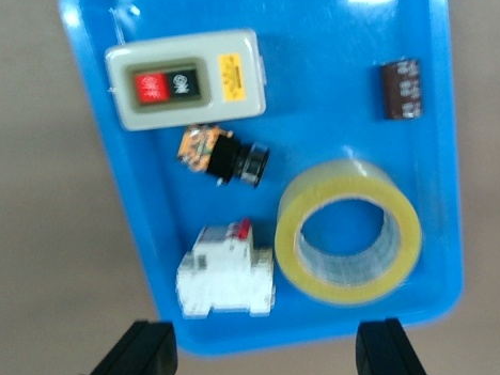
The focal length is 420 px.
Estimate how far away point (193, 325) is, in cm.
37.0
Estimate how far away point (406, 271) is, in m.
0.33
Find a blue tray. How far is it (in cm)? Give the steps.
Position in the image: (340, 0)
Endpoints: (109, 158), (452, 104)
Size in the image = √((452 − 109)² + (158 − 104)²) = 347 px
Real size ≈ 26.3 cm
Distance = focal length × real size ÷ size in the image = 420 × 26.3 ÷ 347 = 31.8 cm
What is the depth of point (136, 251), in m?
0.37
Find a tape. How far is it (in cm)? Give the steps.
Position in the image: (357, 278)
Endpoints: (278, 223), (421, 241)
Size in the image = √((421 − 278)² + (241 − 223)²) = 144 px
Real size ≈ 11.3 cm
Distance = focal length × real size ÷ size in the image = 420 × 11.3 ÷ 144 = 33.0 cm
